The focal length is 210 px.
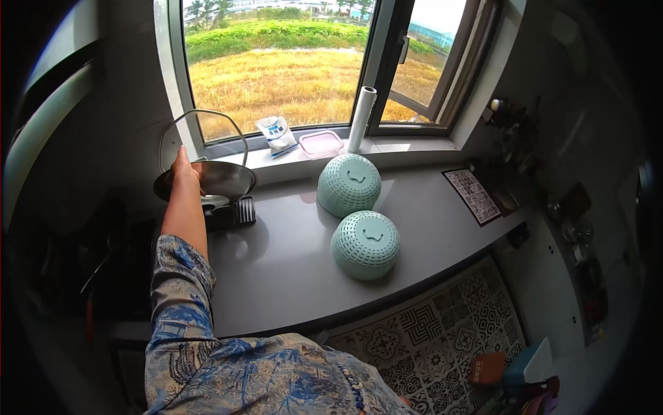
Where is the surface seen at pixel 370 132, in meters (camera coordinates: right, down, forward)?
(0.214, -0.388, 0.979)

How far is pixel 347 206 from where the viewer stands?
753 mm

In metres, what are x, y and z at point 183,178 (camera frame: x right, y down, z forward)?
(-0.279, -0.065, 0.344)

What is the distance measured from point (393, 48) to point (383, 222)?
2.236ft

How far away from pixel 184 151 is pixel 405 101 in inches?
49.21

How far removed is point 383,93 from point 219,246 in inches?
35.67

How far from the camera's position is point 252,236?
0.81 meters

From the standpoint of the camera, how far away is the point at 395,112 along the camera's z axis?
3.99 m

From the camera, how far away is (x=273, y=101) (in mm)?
4013

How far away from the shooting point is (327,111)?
3.53 m

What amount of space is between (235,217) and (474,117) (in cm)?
135.2

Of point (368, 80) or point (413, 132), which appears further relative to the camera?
point (413, 132)

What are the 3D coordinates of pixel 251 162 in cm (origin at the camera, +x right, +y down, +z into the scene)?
(-28.9, -18.8, 76.3)

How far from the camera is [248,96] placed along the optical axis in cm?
401.0

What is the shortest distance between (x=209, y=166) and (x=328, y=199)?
0.43 metres

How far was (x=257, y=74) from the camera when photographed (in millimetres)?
5032

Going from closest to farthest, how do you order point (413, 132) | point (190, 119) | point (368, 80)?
point (190, 119) → point (368, 80) → point (413, 132)

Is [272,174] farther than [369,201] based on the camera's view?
Yes

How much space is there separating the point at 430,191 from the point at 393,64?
110.5cm

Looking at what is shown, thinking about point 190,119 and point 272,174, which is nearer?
point 190,119

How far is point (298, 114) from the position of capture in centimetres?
341.5

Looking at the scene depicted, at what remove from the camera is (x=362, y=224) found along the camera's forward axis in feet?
2.27

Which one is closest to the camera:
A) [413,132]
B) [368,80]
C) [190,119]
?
[190,119]
